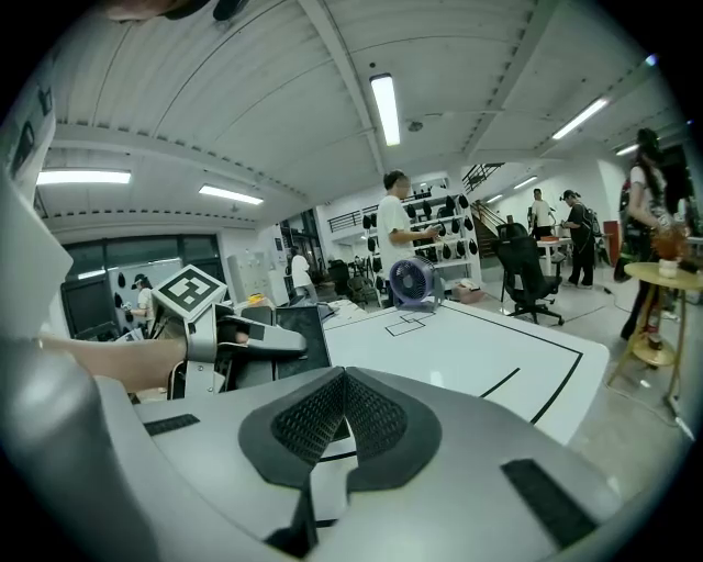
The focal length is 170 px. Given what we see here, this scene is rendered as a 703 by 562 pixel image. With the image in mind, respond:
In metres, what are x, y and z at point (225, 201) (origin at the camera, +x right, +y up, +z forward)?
(-2.574, 1.814, 2.841)

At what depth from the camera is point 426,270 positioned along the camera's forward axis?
483mm

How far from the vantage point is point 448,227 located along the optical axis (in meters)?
2.72

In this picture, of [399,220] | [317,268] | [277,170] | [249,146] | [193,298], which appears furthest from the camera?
[317,268]

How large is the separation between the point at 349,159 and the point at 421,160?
1683mm

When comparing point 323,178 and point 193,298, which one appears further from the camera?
point 323,178

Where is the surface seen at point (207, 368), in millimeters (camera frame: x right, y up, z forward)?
(-137, -79, 124)

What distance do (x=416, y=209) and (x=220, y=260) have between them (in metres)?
4.66

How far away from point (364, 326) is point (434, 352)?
0.831 feet

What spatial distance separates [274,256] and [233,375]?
5.48 m

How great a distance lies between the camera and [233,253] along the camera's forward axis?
3739 mm

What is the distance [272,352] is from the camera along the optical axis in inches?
6.74

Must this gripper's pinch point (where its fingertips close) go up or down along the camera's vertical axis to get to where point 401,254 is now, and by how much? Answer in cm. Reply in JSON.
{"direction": "up", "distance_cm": 32.3}

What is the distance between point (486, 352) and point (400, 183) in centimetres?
148.8

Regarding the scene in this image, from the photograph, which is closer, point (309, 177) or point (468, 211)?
point (468, 211)

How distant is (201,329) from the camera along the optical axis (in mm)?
127

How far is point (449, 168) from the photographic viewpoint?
2893mm

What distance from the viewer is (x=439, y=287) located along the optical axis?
493 millimetres

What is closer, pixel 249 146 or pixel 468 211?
pixel 249 146

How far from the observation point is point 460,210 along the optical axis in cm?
261.0

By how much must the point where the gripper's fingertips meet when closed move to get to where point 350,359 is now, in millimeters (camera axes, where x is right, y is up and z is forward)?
(15, -113, 257)

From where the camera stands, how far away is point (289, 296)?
5.01 m

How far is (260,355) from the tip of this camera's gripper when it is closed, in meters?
0.11

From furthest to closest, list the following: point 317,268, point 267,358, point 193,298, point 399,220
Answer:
point 317,268 > point 399,220 > point 267,358 > point 193,298

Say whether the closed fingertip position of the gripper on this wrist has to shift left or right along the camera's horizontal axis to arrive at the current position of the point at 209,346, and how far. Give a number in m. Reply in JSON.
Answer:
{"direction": "left", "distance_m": 0.124}

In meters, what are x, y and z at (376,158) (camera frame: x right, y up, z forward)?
(0.515, 2.299, 2.530)

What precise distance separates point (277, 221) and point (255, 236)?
86.2 centimetres
